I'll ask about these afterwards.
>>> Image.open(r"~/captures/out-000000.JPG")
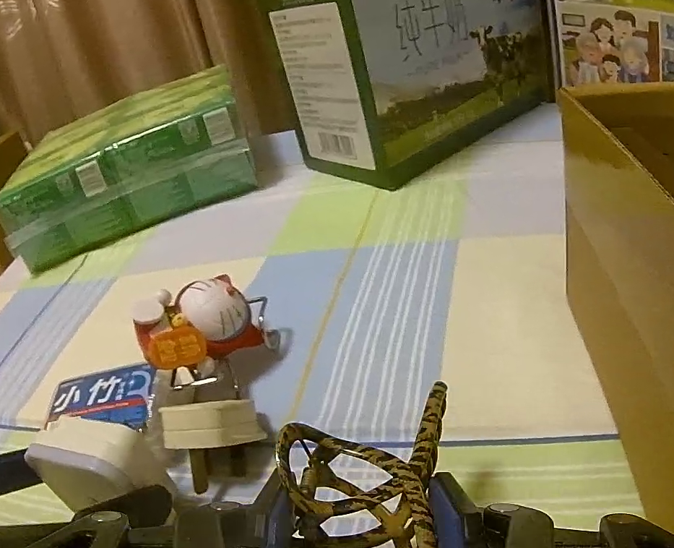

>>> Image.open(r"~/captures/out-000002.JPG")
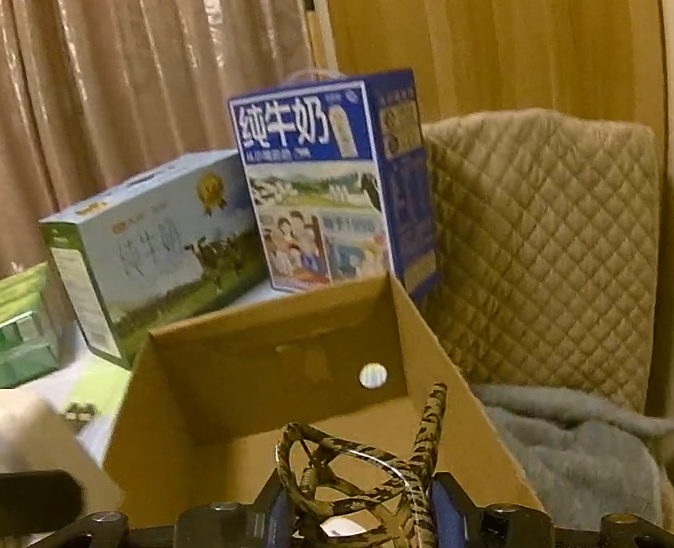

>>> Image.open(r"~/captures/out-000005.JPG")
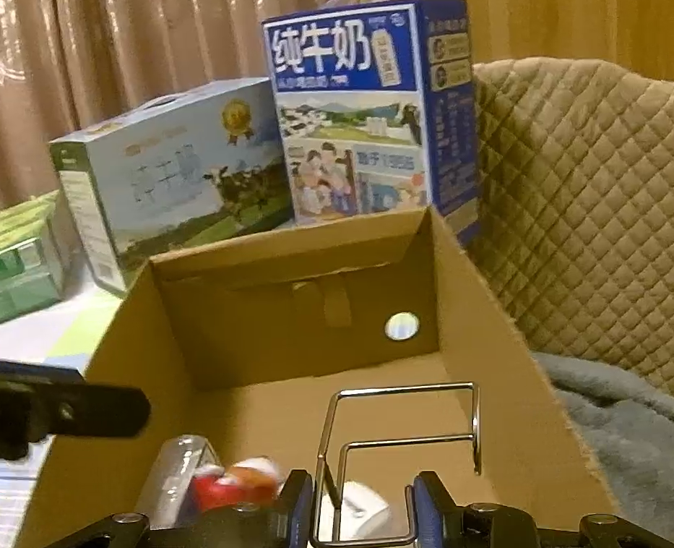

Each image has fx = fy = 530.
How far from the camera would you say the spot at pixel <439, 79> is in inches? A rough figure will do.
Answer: 20 inches.
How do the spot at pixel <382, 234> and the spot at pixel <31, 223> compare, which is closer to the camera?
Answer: The spot at pixel <382, 234>.
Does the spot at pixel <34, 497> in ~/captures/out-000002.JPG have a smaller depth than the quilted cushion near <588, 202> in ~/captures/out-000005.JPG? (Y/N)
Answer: Y.
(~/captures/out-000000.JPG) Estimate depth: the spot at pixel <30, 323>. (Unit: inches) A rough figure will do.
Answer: 17 inches.
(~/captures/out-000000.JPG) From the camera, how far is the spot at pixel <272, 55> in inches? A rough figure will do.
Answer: 19 inches.
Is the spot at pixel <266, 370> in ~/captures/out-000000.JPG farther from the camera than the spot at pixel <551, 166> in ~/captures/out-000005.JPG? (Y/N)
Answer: N.
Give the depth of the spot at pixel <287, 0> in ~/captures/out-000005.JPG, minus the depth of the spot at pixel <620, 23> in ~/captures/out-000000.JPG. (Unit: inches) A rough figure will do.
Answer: 36 inches.
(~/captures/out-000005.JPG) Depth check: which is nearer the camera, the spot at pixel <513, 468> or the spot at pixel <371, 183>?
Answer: The spot at pixel <513, 468>.
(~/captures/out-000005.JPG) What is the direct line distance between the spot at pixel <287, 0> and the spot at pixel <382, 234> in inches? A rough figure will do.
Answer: 48 inches.
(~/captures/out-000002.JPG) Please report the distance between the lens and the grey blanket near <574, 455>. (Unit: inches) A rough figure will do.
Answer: 26 inches.
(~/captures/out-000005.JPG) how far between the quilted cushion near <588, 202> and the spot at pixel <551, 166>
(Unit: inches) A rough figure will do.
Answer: 3 inches.
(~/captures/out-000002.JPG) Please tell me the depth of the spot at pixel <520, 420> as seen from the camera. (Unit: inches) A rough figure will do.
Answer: 29 inches.
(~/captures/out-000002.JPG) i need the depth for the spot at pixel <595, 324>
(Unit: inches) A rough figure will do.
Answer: 30 inches.
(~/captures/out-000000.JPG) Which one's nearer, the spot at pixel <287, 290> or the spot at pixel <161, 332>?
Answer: The spot at pixel <161, 332>.
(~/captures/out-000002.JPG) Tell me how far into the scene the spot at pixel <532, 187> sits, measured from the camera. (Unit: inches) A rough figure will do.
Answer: 28 inches.
